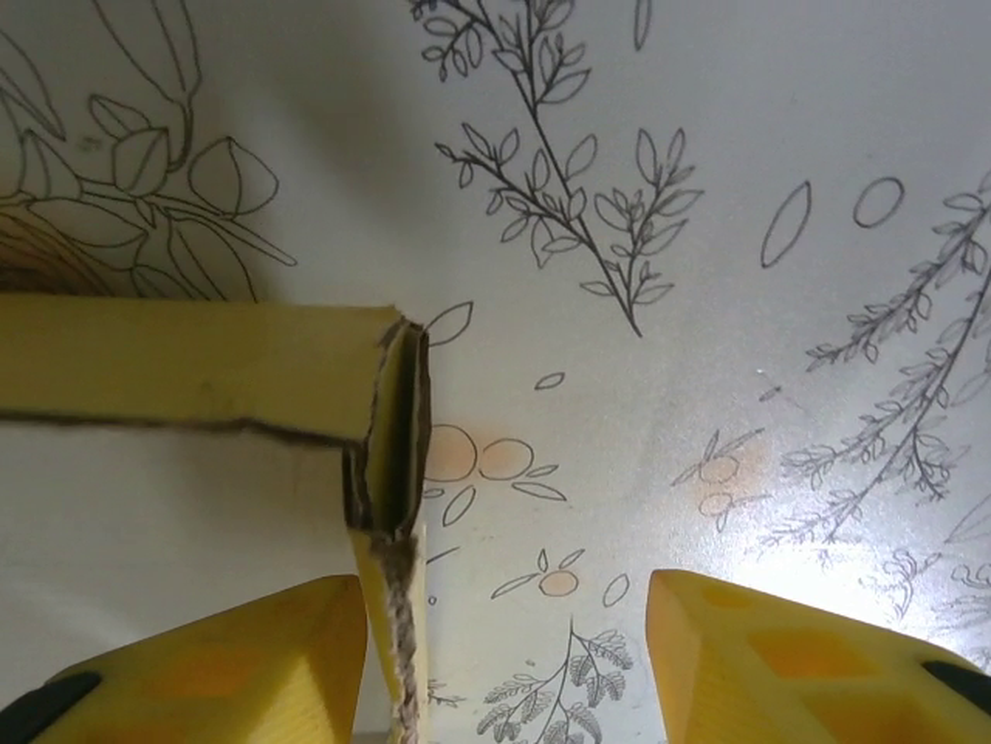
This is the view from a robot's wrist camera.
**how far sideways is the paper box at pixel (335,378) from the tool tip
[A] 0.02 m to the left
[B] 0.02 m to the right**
[A] 0.02 m to the left

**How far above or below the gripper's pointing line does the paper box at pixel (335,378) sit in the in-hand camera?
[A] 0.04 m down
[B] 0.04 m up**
[B] 0.04 m up

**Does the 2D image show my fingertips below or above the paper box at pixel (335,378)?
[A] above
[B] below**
[B] below

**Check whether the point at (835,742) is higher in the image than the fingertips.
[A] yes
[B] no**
[B] no

